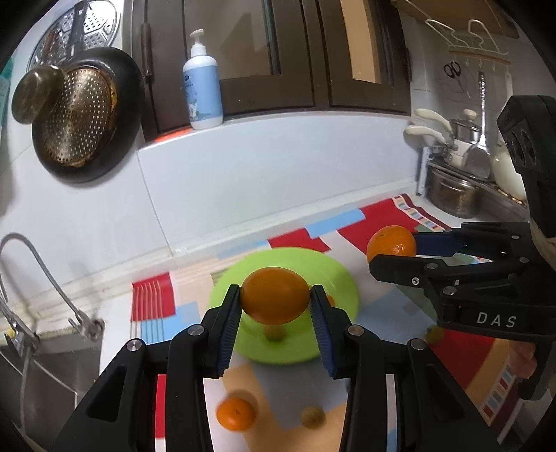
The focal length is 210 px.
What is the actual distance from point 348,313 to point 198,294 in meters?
0.241

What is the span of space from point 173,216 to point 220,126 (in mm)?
173

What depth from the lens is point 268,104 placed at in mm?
374

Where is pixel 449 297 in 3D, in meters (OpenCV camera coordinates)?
(0.078, 0.028, 0.070)

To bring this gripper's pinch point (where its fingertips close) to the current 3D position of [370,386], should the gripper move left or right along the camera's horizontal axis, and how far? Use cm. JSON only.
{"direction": "right", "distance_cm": 2.8}

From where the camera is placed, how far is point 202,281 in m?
0.359

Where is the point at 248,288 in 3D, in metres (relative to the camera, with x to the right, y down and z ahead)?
(-0.013, 0.026, 0.102)

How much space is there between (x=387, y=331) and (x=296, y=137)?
35.5 cm

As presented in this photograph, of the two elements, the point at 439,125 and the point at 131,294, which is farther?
the point at 439,125

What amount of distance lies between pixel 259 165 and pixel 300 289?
0.996 feet

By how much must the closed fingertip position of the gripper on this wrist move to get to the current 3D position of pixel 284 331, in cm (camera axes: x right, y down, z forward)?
(1.1, 8.6, 12.0)

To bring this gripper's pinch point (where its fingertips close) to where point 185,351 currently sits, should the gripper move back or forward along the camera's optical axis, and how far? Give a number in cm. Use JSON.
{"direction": "back", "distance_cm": 6.9}

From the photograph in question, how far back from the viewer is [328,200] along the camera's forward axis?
0.464 meters

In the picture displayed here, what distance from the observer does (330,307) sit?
0.304 ft

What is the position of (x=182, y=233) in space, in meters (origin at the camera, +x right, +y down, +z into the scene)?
(-0.170, -0.005, 0.366)

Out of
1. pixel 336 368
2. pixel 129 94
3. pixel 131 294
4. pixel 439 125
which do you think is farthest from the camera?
pixel 439 125

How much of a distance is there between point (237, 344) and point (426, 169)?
66.4cm

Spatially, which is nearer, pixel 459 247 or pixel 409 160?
pixel 459 247

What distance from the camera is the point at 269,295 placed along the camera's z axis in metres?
0.099

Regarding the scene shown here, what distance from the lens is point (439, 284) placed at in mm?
80

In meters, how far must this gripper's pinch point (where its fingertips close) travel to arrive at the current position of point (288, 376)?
0.155

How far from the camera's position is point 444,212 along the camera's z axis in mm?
477

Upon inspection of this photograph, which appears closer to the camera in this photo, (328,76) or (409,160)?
(328,76)

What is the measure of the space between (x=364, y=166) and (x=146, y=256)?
0.516 m

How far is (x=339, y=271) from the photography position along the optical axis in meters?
0.328

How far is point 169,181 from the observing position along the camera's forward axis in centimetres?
31.3

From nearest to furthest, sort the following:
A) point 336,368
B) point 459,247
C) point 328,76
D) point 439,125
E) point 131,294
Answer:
point 336,368, point 459,247, point 131,294, point 328,76, point 439,125
